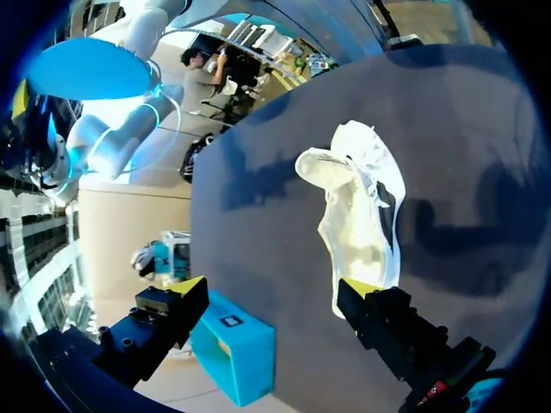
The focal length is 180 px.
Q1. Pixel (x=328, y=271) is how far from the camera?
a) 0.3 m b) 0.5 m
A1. a) 0.3 m

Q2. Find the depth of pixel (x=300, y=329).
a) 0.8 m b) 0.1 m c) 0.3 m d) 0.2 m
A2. c) 0.3 m

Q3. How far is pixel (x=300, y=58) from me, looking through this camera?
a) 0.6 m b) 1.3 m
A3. b) 1.3 m

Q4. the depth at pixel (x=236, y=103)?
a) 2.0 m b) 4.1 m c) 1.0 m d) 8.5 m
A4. a) 2.0 m

